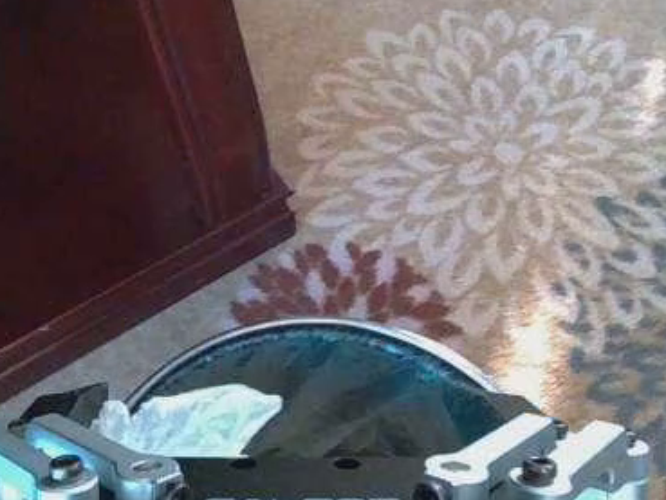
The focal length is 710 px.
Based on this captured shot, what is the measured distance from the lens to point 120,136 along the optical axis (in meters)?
0.657

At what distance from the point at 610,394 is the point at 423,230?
217 millimetres

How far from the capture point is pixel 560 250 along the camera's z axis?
698mm

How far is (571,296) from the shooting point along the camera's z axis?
26.43 inches

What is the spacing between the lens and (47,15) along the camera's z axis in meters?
0.740

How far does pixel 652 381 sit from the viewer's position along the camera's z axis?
2.073 ft

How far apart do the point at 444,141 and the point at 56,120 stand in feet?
1.314

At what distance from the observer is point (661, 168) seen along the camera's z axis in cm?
75.3

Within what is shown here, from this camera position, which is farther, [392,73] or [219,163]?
[392,73]

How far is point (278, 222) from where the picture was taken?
2.170 feet

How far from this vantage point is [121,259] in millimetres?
591

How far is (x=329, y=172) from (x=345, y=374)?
15.44 inches

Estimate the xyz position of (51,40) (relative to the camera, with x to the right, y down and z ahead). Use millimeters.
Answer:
(-301, -225, 719)

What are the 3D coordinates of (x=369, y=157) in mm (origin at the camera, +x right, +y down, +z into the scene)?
(36, -97, 749)

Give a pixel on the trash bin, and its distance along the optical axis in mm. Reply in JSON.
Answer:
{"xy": [351, 331], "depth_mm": 357}

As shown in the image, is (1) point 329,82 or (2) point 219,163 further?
(1) point 329,82

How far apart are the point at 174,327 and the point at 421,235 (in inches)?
9.99

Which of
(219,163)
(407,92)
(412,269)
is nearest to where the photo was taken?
(219,163)

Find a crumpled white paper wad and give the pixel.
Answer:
(194, 421)
